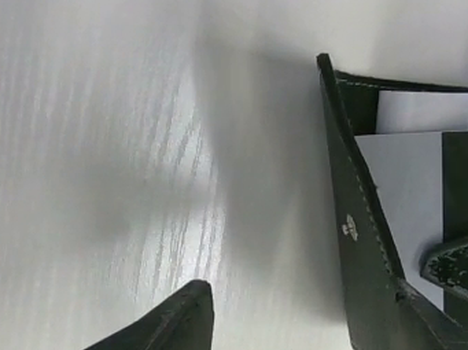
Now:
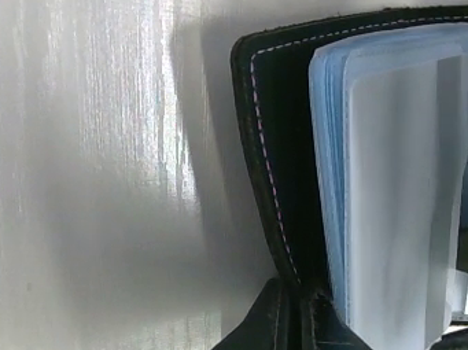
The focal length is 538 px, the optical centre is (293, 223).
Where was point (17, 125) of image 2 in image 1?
[166, 70]
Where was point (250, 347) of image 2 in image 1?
on the gripper
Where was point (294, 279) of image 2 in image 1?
moved
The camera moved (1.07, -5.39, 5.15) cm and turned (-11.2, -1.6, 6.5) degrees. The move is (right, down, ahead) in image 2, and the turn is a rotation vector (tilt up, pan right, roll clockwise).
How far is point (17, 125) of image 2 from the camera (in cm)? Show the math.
In image 1: (166, 70)
Lens distortion: small
Without the rotation = (166, 70) rotated by (11.2, 1.6, -6.5) degrees = (149, -34)
Parallax in y = -34 - 125 = -159 px
Pixels from centre = -34 - 223 = -257 px
Depth = (focal length · move down - pixels from centre · move ahead) / parallax = (538 · (-5.39) - (-257) · 5.15) / (-159) = (-2899.82 - (-1323.55)) / (-159) = -1576.27 / (-159) = 9.9 cm
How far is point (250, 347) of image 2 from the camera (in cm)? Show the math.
In image 1: it moves with the camera, so can't triangulate
Depth ≈ 9.4 cm
